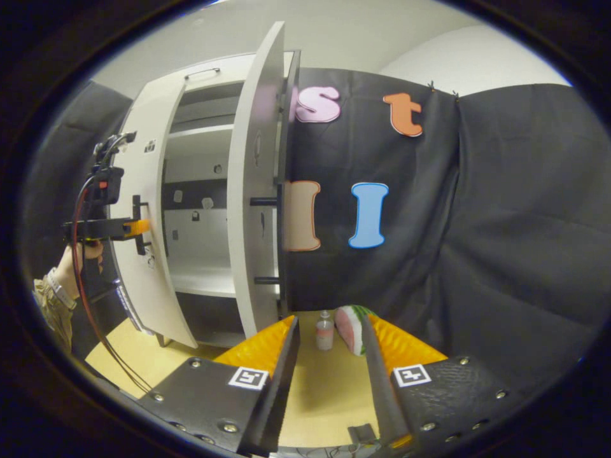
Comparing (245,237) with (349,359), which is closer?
(245,237)

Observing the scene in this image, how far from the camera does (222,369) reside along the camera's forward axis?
0.064 metres

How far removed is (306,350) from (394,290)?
43.8cm

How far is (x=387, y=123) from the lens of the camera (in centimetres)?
57.5

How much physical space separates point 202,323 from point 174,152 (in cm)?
59.3

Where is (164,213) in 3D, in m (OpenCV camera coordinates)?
(-0.510, -0.066, 0.605)

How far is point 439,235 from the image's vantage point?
2.217 ft

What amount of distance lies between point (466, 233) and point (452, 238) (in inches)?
2.73

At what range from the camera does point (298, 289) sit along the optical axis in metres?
0.709

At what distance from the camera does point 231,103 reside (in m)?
0.448

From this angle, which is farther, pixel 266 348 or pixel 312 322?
pixel 312 322

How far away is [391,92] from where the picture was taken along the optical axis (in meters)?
0.542

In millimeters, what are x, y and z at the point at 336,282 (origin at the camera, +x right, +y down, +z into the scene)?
(111, 224, 717)

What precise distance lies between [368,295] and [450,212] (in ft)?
1.654

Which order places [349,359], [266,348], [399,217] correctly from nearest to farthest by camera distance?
[266,348]
[349,359]
[399,217]

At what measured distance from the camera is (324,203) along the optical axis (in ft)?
2.110

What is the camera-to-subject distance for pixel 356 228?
669mm

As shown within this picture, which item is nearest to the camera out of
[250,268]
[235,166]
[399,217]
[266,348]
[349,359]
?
[266,348]

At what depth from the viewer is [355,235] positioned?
67.7 cm

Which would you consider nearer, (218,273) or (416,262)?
(218,273)

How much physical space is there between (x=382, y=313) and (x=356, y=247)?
377 mm

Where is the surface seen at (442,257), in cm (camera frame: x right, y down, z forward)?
(54.9, 12.8, 68.0)

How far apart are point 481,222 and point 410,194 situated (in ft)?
0.961
